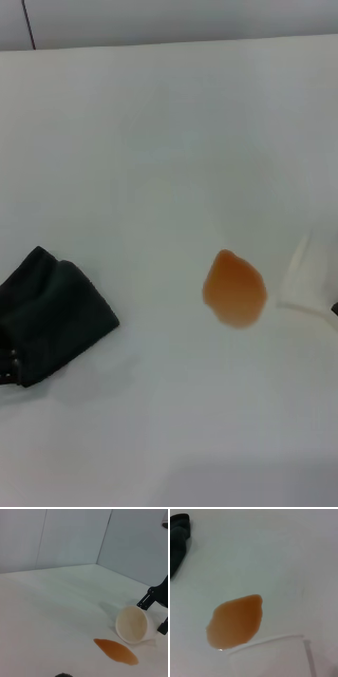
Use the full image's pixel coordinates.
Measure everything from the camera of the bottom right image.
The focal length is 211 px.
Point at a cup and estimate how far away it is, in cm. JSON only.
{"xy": [268, 657], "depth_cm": 22.6}
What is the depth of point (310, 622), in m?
0.235
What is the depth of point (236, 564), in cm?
29.0
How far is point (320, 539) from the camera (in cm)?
28.5
